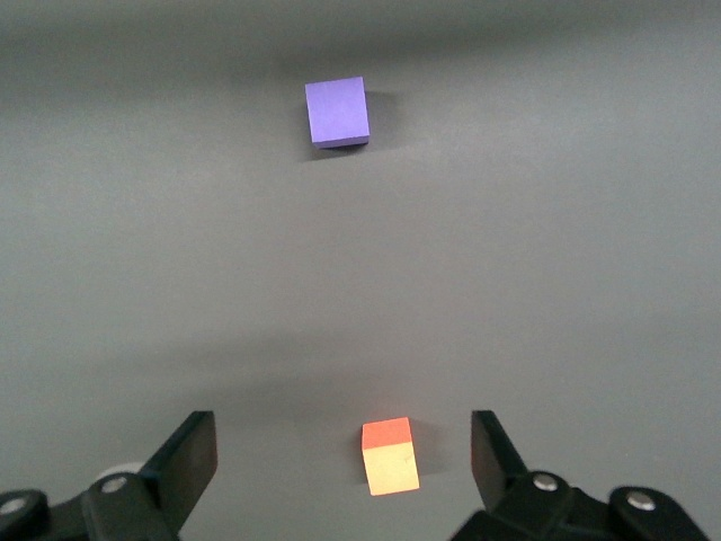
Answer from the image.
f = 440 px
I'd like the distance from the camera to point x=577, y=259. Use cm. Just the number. 53.8
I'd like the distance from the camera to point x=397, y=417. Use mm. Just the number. 574
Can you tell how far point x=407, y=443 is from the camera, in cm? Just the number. 51.8
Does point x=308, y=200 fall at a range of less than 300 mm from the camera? No
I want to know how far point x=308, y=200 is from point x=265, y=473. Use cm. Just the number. 37.3
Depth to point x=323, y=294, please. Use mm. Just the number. 549
